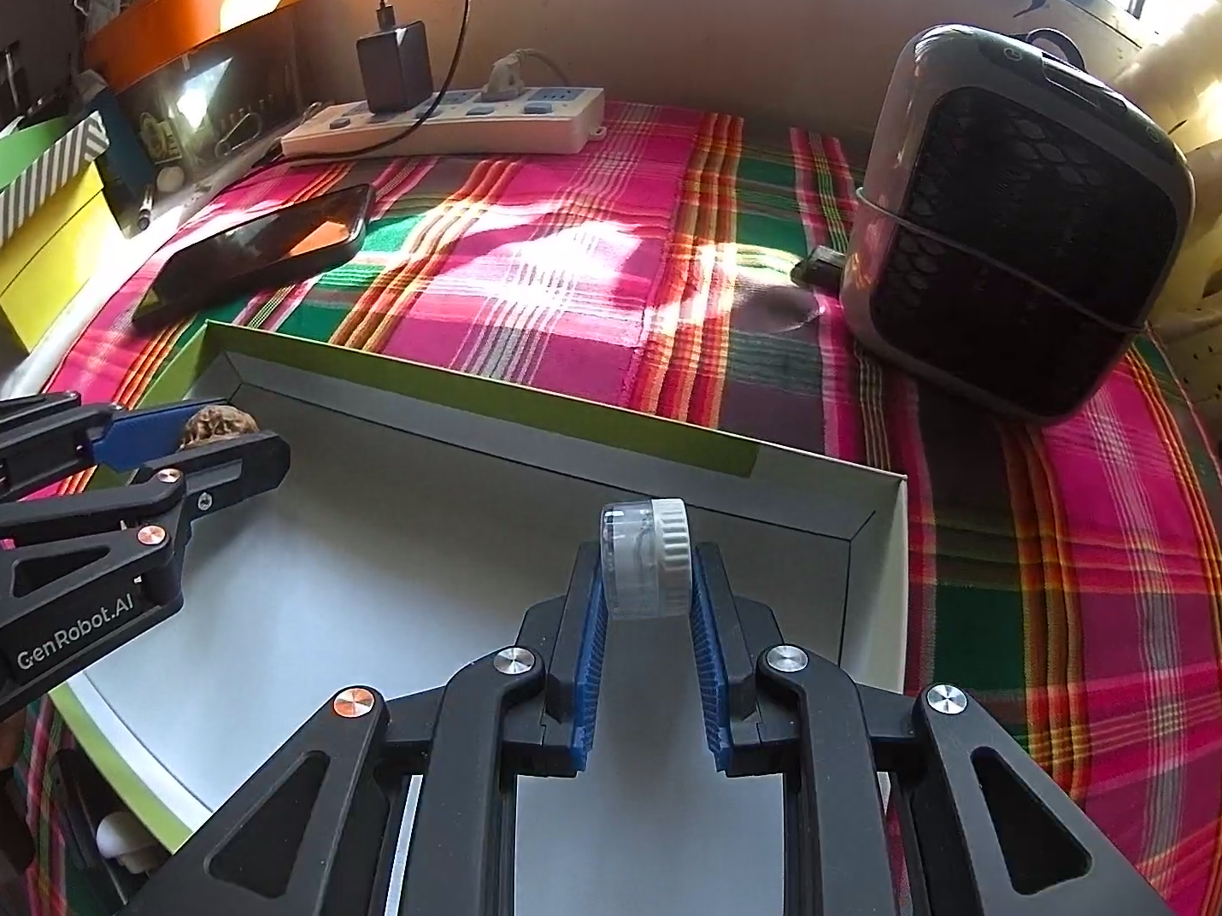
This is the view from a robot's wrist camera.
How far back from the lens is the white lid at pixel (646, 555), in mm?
104 mm

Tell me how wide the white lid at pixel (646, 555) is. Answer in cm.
1.8 cm

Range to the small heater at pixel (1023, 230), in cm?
12.2 cm

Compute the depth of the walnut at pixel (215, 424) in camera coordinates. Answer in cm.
12.3 cm

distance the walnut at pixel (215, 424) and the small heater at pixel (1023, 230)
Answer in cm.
25.5 cm

